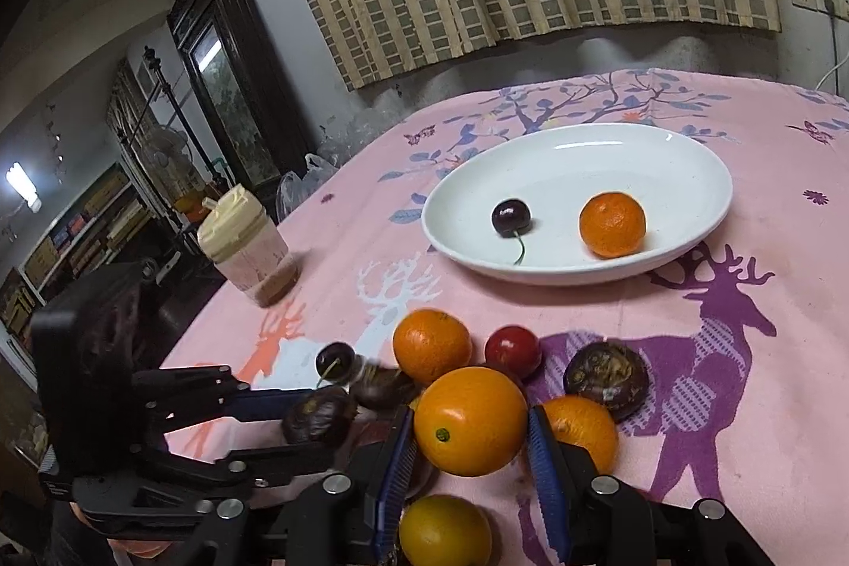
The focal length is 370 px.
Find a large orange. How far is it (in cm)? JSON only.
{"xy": [471, 416], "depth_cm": 10.5}
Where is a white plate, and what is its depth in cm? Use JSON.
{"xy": [554, 169], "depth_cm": 34.2}
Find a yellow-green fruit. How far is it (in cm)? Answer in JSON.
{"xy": [445, 534], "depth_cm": 12.2}
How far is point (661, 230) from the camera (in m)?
0.232
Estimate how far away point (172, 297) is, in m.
2.733
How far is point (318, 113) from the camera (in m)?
1.359
